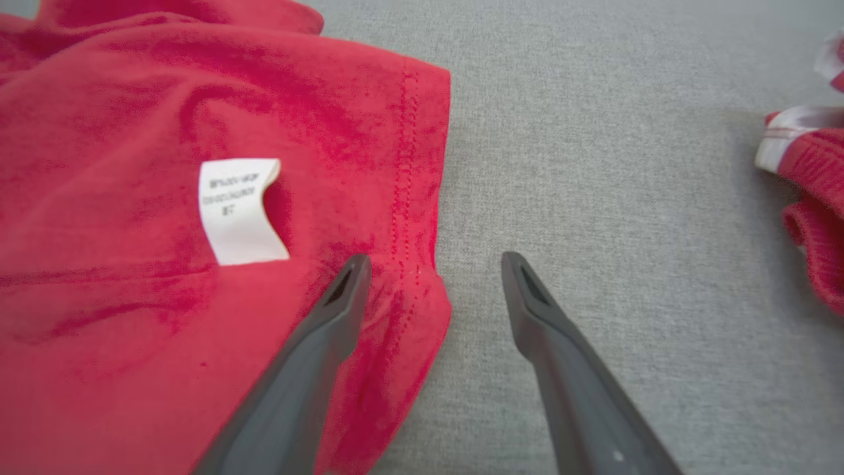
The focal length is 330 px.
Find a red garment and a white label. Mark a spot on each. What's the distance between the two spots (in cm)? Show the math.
Red garment: at (153, 86), depth ≈ 9.6 cm
White label: at (235, 179), depth ≈ 8.9 cm
Offset across the image ≈ 4.3 cm
Depth offset = 9.6 - 8.9 = 0.7 cm
Distance = √(offset across the image² + depth offset²) = √(4.3² + 0.7²) = 4.4 cm
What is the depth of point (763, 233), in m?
0.130
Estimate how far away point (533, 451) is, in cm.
9.7
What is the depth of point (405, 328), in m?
0.100
